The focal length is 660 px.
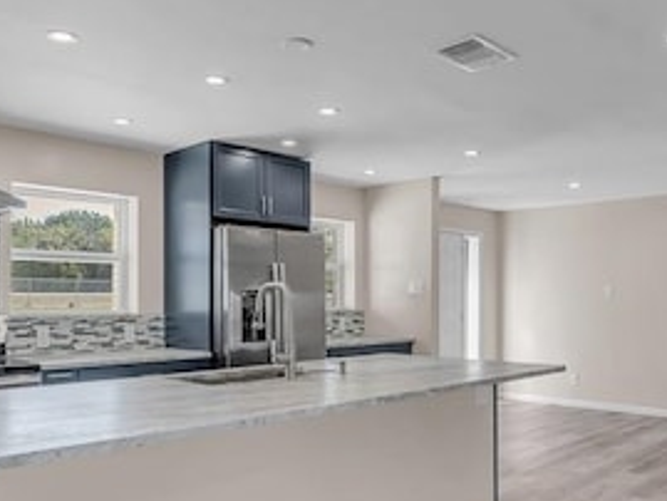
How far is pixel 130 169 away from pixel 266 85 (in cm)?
186

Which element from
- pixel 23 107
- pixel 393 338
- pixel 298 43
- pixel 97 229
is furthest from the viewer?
pixel 393 338

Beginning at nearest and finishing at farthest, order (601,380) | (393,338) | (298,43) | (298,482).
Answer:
(298,482), (298,43), (393,338), (601,380)

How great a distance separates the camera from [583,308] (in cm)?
785

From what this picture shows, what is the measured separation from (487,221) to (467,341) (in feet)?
5.09

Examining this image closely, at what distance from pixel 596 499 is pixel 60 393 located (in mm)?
3347

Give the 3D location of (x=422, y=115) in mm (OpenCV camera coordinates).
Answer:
(560, -836, 4233)

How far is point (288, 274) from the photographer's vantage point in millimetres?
5215

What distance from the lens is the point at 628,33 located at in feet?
9.61

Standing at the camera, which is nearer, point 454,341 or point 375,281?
point 375,281

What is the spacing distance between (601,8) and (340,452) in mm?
2082

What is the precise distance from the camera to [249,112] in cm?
413

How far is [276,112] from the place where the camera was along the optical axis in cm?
415

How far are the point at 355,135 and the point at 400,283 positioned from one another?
7.45 feet

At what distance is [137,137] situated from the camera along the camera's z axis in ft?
15.4

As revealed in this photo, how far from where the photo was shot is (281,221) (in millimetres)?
5304

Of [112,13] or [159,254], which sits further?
[159,254]

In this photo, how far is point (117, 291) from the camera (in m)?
4.94

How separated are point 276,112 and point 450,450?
2.27 meters

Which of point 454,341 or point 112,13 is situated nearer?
point 112,13

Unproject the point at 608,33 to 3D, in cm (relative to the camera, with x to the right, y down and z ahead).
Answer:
(119, -92, 294)

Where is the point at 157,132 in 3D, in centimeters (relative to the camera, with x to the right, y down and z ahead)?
(-122, -79, 457)

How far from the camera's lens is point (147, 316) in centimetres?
499
